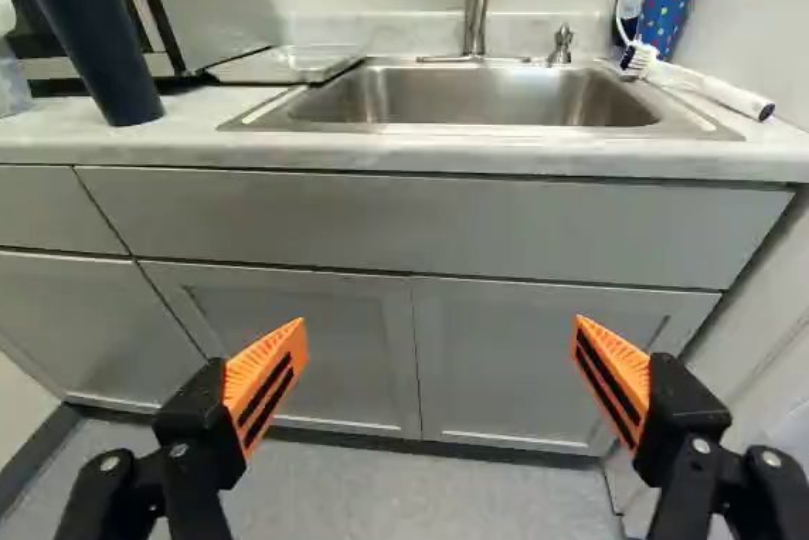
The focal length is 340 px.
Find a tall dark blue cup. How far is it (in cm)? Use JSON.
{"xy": [81, 4], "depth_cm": 35.9}
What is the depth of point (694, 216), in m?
0.404
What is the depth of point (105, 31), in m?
0.383
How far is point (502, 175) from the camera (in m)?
0.400
